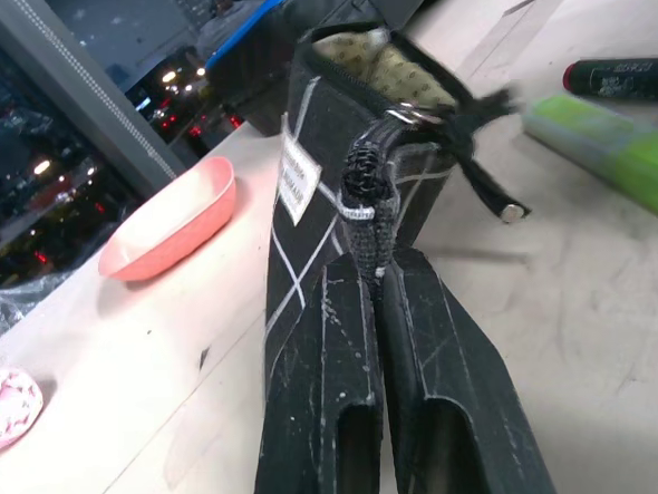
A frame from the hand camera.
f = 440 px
What distance is there between the point at 235,344 and the point at 300,127? (Unit: centimeters) No need to be exact. Tell me briefly.
Answer: Roughly 14 centimeters in a straight line.
How far back from the lens is the point at 300,127? (Unit: centimeters) No need to be exact. Tell me briefly.
Answer: Roughly 15 centimeters.
Going by depth from the camera, is the point at 612,350 the nearer one relative to the point at 235,344?
Answer: yes
Identify whichever of the point at 480,67 and the point at 20,455 lies farther from the camera. Answer in a sentence.
Answer: The point at 480,67 is further.
